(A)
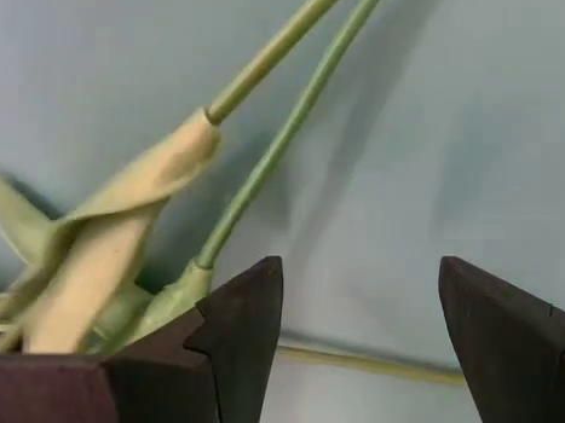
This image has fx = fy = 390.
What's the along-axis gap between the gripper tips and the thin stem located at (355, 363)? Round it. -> 2 cm
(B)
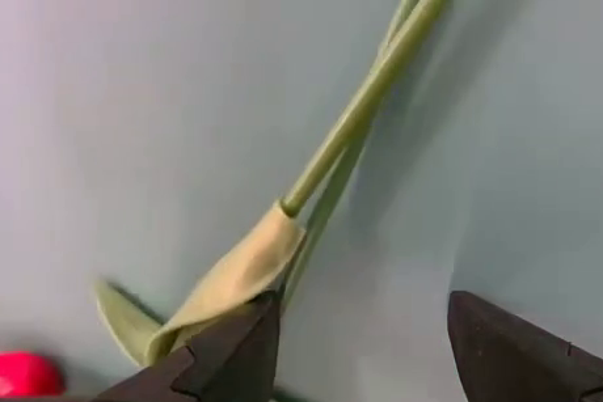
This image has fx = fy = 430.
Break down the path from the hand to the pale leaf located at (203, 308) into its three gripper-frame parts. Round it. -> Left: 4 cm; up: 0 cm; back: 1 cm
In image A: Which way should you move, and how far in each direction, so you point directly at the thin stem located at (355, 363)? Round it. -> Left: 0 cm; down: 5 cm
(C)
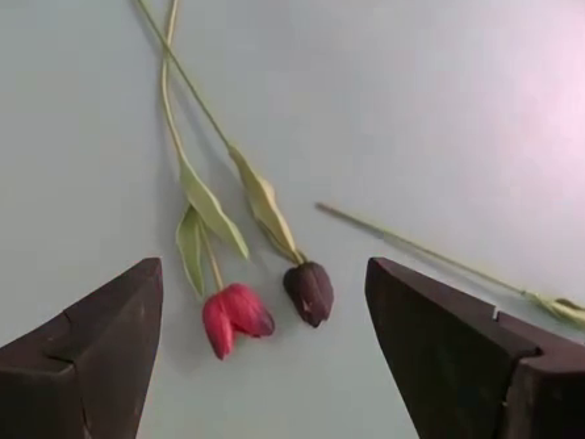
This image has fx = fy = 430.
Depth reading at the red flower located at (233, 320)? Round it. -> 30 cm
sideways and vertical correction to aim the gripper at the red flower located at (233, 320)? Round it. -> Left: 1 cm; down: 13 cm
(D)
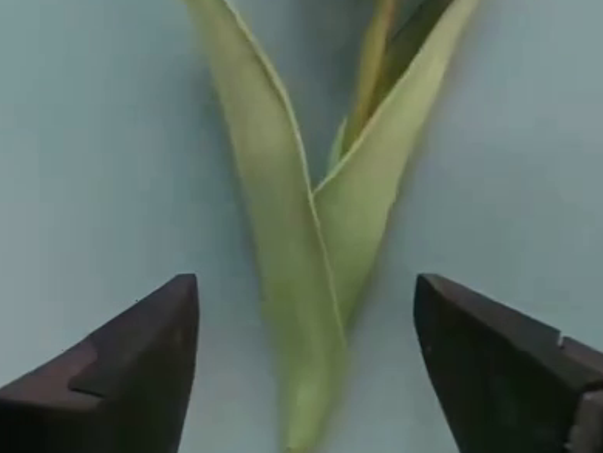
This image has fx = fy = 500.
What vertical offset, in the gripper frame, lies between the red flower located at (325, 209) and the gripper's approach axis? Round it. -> Up: 2 cm
